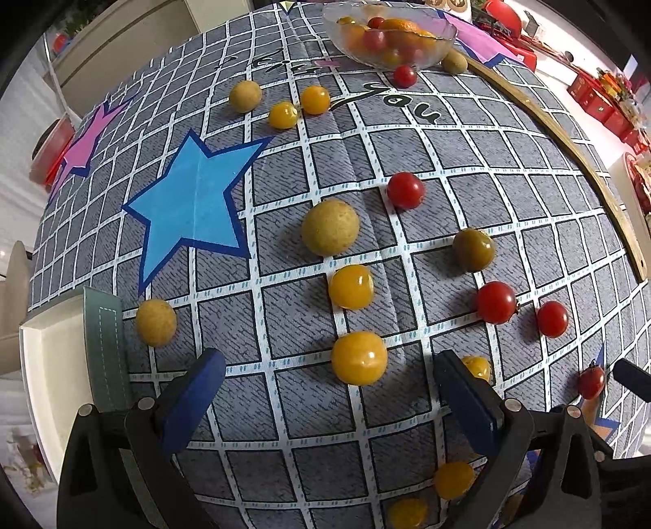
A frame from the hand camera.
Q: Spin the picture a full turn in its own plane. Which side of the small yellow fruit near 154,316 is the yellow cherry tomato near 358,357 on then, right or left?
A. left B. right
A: B
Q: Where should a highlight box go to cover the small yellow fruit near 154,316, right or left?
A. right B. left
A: B
